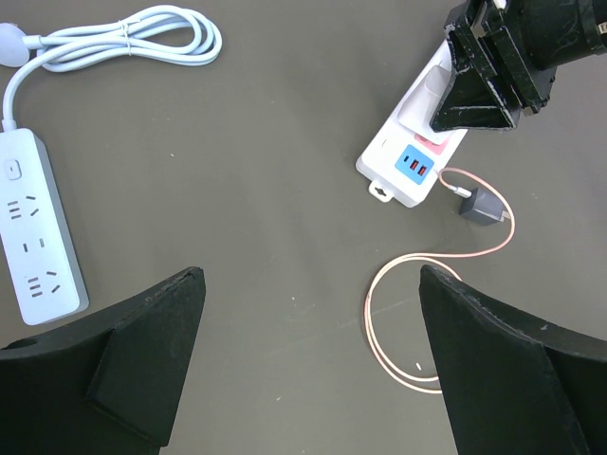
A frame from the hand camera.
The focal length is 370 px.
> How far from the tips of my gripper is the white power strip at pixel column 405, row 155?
Roughly 274 mm.
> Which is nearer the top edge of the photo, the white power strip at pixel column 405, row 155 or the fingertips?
The white power strip at pixel column 405, row 155.
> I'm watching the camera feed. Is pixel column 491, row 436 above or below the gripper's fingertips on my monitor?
Below.
